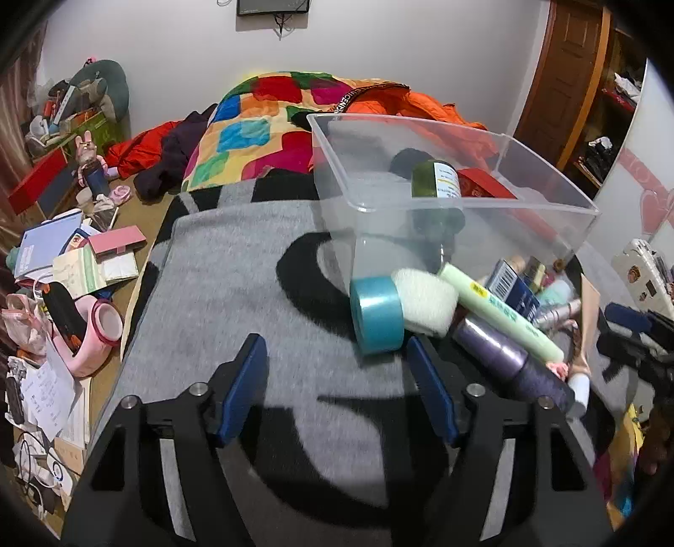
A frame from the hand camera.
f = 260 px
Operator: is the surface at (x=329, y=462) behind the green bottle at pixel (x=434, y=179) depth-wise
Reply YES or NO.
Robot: NO
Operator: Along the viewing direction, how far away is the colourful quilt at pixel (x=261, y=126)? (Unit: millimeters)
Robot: About 545 millimeters
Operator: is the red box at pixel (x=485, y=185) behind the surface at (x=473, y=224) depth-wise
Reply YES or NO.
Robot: YES
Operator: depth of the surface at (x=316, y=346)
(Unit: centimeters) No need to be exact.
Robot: About 14 centimeters
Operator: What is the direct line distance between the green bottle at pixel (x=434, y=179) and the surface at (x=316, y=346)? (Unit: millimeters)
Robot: About 145 millimeters
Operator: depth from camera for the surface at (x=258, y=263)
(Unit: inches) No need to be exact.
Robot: About 7 inches
